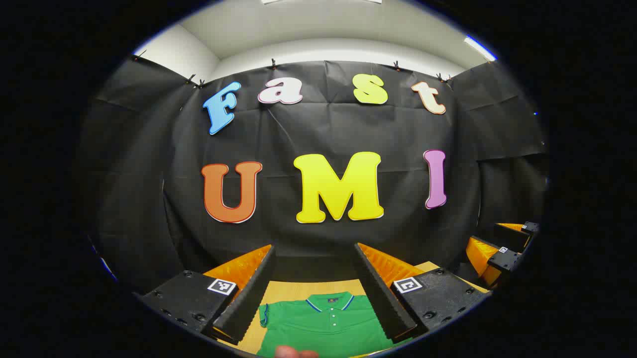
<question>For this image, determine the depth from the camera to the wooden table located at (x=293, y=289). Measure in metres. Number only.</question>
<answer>0.514</answer>
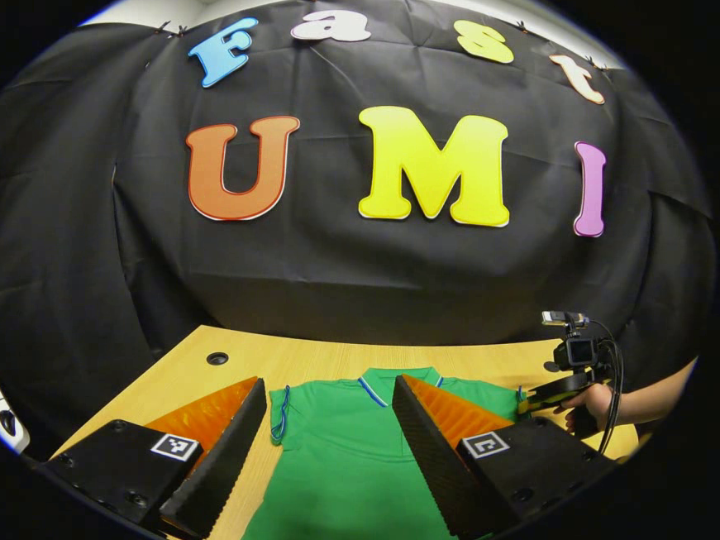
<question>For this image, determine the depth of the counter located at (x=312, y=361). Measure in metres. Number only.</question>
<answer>0.546</answer>
